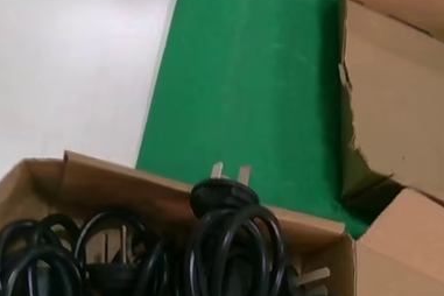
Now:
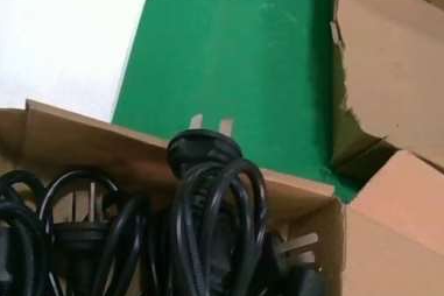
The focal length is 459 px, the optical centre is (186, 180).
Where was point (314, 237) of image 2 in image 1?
[326, 271]
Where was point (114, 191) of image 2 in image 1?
[142, 230]
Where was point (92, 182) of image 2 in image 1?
[123, 225]
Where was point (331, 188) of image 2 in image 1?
[342, 225]
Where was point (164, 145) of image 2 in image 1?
[188, 190]
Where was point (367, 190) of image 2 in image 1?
[375, 227]
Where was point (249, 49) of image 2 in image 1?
[262, 89]
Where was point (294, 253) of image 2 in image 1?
[308, 286]
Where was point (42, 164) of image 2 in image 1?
[75, 206]
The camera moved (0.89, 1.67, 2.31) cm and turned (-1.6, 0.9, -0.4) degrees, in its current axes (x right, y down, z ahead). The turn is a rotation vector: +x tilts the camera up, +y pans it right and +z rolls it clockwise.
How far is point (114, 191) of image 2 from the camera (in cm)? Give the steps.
Match in image 1: (142, 230)
Lens distortion: small
Without the rotation = (142, 230) rotated by (1.6, -0.9, 0.4) degrees = (135, 217)
Disparity in y = 217 - 191 = 26 px
Pixels from centre = 217 - 180 = 37 px
Depth = (focal length * move down - pixels from centre * move ahead) / disparity = (459 * 1.67 - 37 * 2.31) / 26 = (766.53 - 85.47) / 26 = 681.06 / 26 = 26.2 cm
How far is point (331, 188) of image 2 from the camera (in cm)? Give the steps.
Match in image 1: (342, 225)
Lens distortion: small
Without the rotation = (342, 225) rotated by (1.6, -0.9, 0.4) degrees = (333, 213)
Disparity in y = 213 - 188 = 25 px
Pixels from centre = 213 - 180 = 33 px
Depth = (focal length * move down - pixels from centre * move ahead) / disparity = (459 * 1.67 - 33 * 2.31) / 25 = (766.53 - 76.23) / 25 = 690.3 / 25 = 27.6 cm
